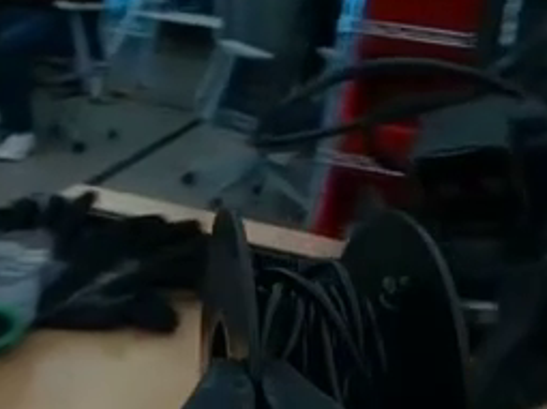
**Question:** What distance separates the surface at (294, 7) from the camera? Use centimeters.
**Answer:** It's roughly 318.6 centimeters from the lens.

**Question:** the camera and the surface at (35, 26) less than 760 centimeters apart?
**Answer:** Yes.

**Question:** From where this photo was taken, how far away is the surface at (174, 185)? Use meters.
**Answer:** Roughly 3.358 meters.

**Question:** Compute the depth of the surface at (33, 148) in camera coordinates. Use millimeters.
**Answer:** About 3583 millimeters.

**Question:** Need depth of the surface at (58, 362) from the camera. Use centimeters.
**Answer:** The camera is 42.3 centimeters from the surface at (58, 362).

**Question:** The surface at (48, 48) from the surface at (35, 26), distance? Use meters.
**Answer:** approx 0.138 meters

